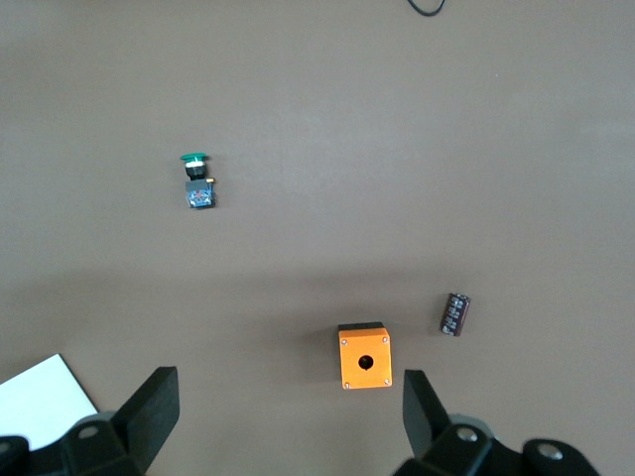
The TCP must translate sideways to align with the orange box at x=364, y=357, by 8.0 cm to the right.
Measured along the approach axis, the fingertips are short of the orange box at x=364, y=357 by 38.3 cm.
